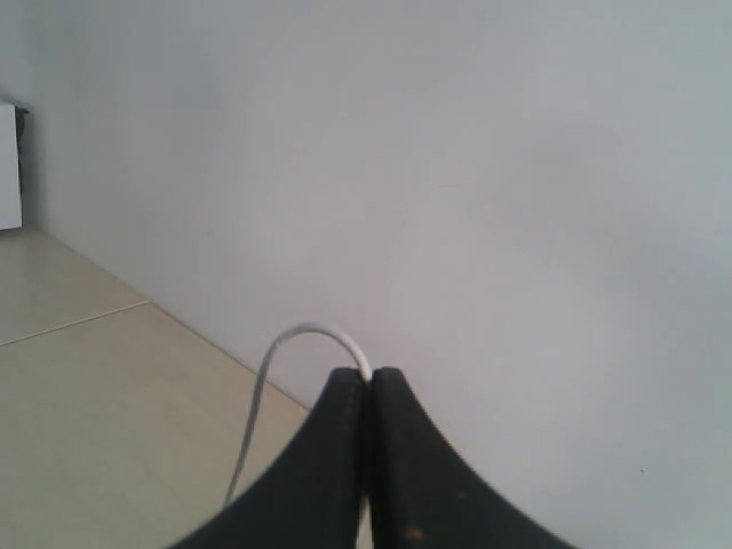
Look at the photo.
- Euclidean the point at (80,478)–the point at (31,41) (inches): 33.0
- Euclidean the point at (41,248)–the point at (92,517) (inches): 29.4
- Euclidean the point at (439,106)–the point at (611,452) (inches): 14.3
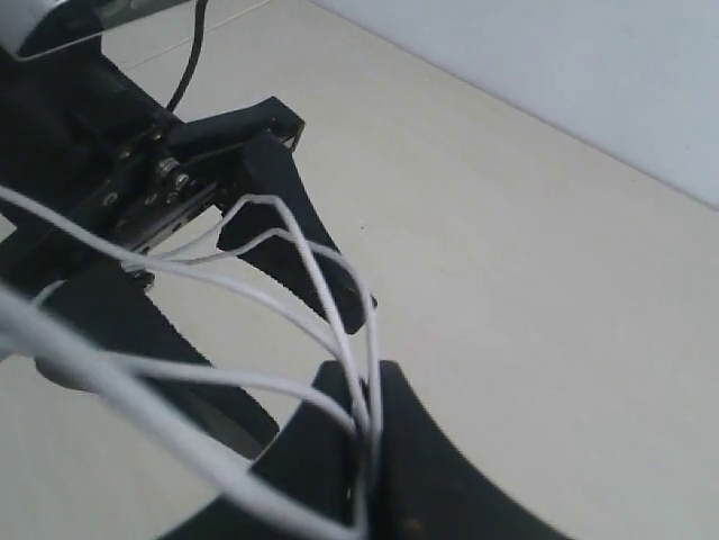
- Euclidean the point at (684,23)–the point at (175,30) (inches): 27.6
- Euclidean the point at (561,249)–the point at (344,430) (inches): 18.0
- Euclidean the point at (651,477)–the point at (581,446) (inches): 1.8
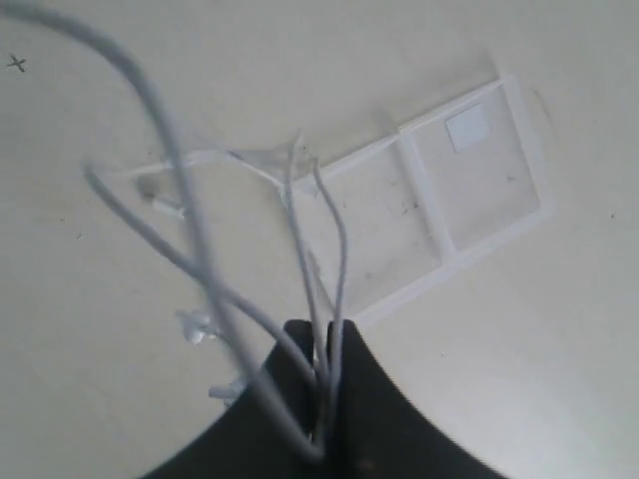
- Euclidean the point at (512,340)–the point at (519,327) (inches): 0.5
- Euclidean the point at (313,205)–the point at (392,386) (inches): 9.8
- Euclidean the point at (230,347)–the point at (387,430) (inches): 10.6
